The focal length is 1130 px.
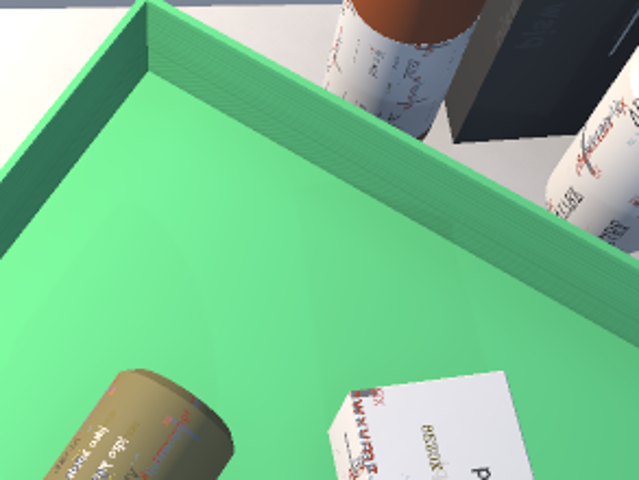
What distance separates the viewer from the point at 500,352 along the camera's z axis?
0.640 metres

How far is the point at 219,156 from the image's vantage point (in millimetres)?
668

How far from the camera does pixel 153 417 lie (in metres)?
0.529

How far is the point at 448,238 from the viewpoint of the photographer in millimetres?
662

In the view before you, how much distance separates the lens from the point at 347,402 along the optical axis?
54.8 centimetres

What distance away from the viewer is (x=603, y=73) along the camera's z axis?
64.2cm

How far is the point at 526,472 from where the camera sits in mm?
535
